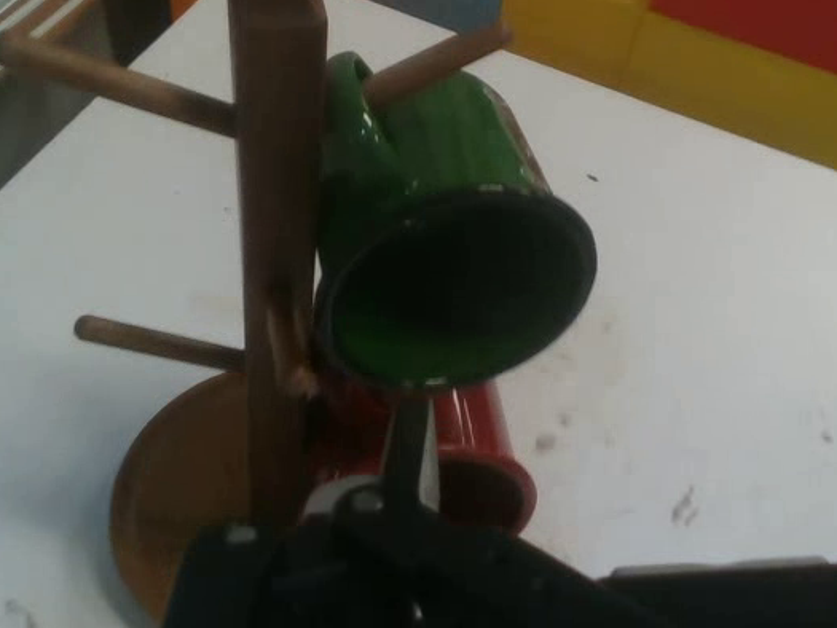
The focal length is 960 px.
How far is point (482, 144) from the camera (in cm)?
29.4
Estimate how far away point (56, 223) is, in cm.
60.4
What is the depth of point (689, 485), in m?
0.56
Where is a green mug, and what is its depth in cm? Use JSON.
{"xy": [456, 268], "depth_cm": 34.4}
